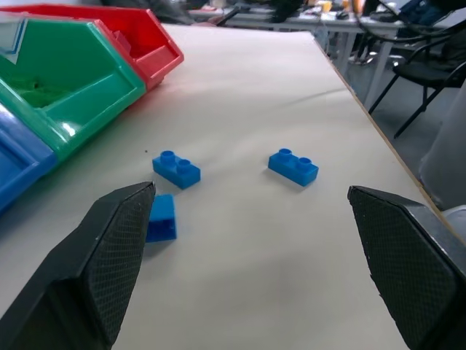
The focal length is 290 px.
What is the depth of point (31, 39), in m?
0.245
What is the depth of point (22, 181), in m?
0.137
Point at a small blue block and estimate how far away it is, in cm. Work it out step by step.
Pixel: (300, 170)
Opposite edges: (271, 155), (315, 177)
Apparent span = √((315 − 271)² + (177 − 155)²) = 49 px
Actual span ≈ 3.5 cm
Depth = focal length × actual span / apparent span = 290 × 3.5 / 49 = 20.7 cm
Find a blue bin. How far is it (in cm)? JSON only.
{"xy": [26, 158], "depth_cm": 14.3}
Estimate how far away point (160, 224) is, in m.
0.144
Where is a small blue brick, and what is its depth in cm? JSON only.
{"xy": [162, 225], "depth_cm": 14.5}
